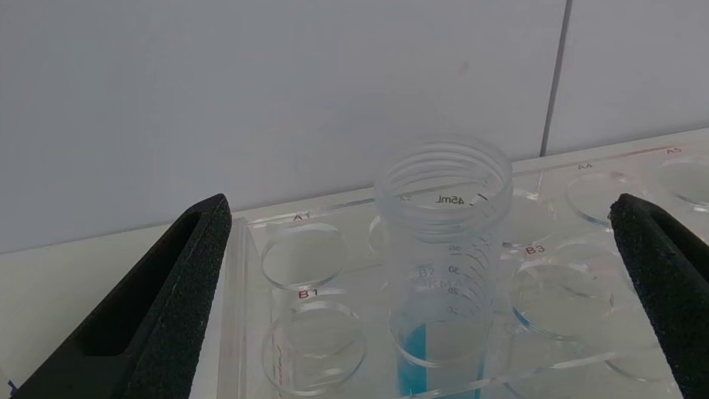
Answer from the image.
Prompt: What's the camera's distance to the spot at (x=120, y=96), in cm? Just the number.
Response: 24.8

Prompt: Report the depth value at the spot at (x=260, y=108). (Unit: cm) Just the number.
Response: 26.4

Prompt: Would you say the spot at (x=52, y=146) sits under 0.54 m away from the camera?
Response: Yes

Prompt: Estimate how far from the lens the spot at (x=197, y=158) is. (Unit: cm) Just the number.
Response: 27.8

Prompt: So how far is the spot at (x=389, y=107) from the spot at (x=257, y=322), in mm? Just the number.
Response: 162

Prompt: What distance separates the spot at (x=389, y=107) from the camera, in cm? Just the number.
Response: 27.7

